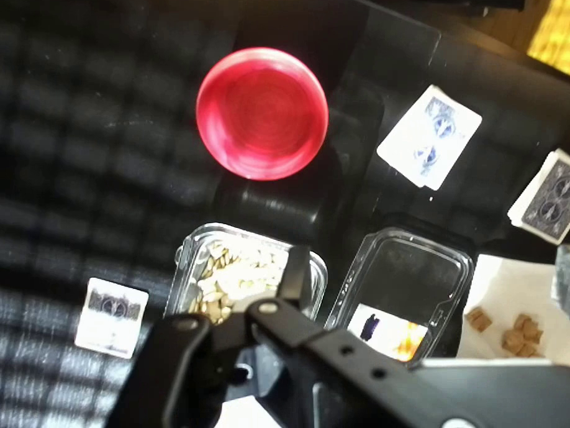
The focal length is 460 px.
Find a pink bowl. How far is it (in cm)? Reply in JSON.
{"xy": [262, 114], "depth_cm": 47.1}
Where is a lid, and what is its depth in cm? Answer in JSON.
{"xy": [416, 272], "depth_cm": 52.7}
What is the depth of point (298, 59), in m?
0.461
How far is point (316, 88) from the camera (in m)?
0.446
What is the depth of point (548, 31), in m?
1.174
